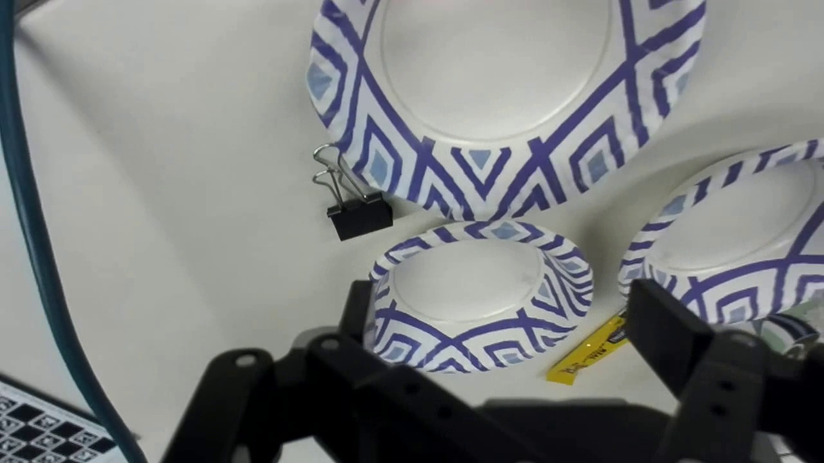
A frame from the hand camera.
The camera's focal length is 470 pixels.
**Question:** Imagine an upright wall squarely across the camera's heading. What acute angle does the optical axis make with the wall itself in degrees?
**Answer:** About 44°

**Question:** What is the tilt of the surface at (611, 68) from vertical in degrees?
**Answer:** About 20°

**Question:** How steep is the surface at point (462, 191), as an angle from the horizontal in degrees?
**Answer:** About 65°

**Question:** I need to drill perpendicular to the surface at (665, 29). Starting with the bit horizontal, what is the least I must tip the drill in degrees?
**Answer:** About 31°

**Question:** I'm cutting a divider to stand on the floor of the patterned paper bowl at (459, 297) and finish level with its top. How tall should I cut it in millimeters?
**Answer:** About 35 millimeters

